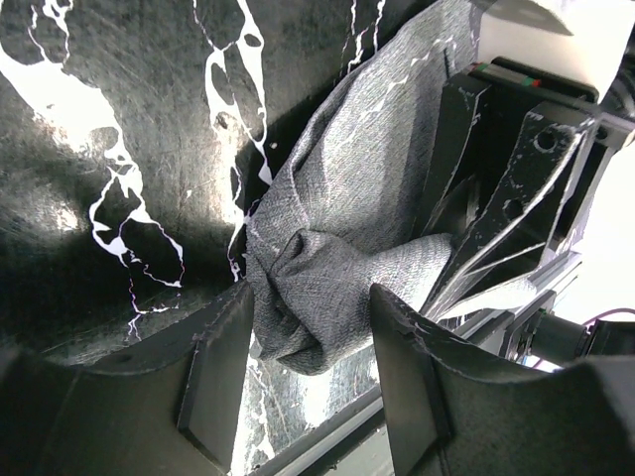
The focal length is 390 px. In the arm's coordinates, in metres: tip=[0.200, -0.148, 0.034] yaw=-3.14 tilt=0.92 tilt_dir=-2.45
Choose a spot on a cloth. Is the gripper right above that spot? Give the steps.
Cloth: pixel (329, 230)
Going straight down, the gripper lands at: (301, 285)
Gap right in the picture ≈ 0.033 m
Gap up in the picture ≈ 0.012 m
Picture right, in the arm's axes = (cos(yaw), sin(yaw)) = (cos(-3.14), sin(-3.14)) = (-1.000, -0.002)
Picture up, in the arm's axes = (-sin(yaw), cos(yaw)) = (0.002, -1.000)
Move = gap right × picture right + gap up × picture up = 0.033 × (-1.000, -0.002) + 0.012 × (0.002, -1.000) = (-0.033, -0.012) m
Goal = tip + move = (0.200, -0.148) + (-0.033, -0.012) = (0.167, -0.160) m
Length of the move = √((-0.033)² + (-0.012)²) = 0.035 m
Lined up (within 0.02 m)? 0.035 ≥ 0.02, so no
